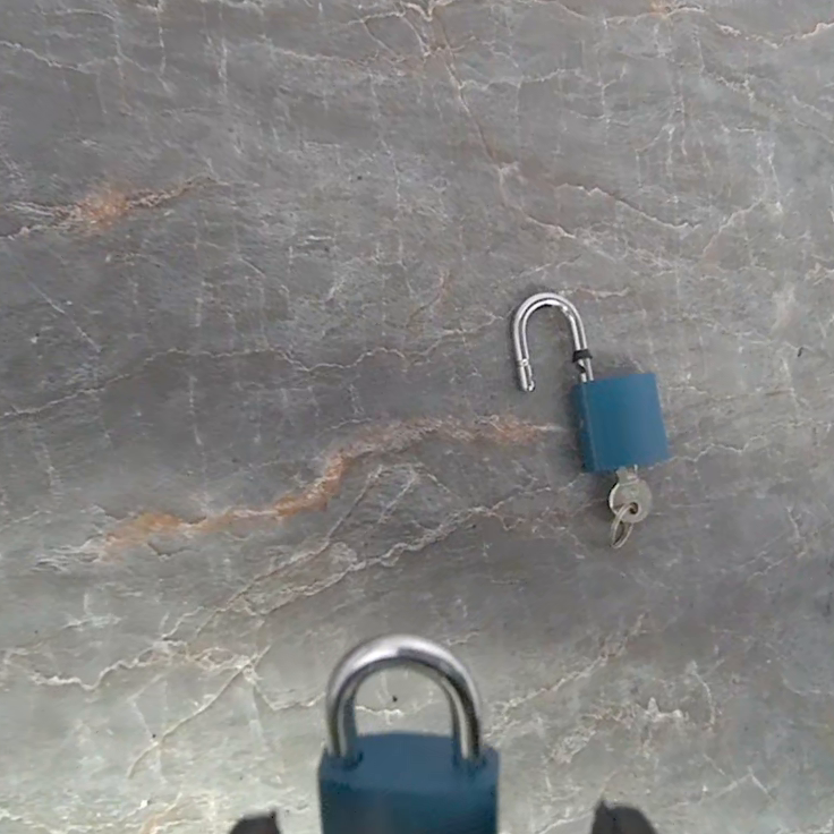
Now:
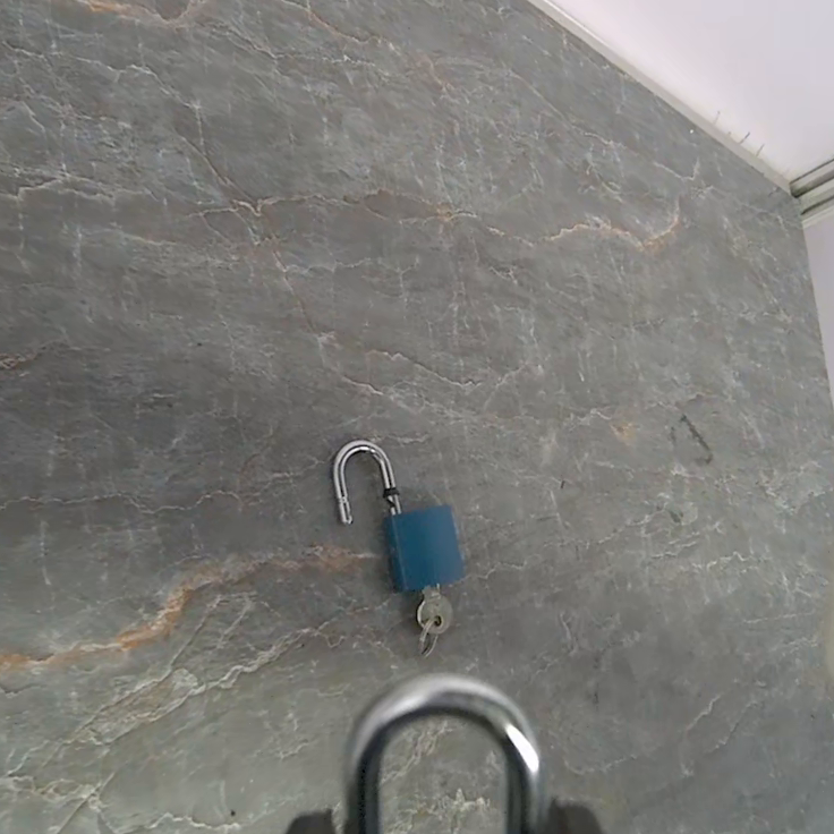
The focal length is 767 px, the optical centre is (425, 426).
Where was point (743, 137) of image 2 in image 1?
out of view
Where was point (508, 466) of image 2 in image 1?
[730, 327]
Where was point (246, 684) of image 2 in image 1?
[410, 564]
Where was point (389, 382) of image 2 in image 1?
[584, 223]
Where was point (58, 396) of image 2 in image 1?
[204, 237]
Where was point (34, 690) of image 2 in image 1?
[187, 554]
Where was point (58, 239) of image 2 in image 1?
[202, 56]
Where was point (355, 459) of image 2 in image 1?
[539, 315]
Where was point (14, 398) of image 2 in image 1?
[158, 239]
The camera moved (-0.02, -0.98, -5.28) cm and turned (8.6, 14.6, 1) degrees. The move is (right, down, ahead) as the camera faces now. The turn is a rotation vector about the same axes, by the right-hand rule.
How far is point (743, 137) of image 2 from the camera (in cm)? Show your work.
In image 1: out of view, so can't triangulate
Estimated depth ≈ 74.4 cm
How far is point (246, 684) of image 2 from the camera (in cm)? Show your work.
In image 1: (410, 564)
Lens distortion: small, but non-square pixels can throw off triangulation
Estimated depth ≈ 31.4 cm
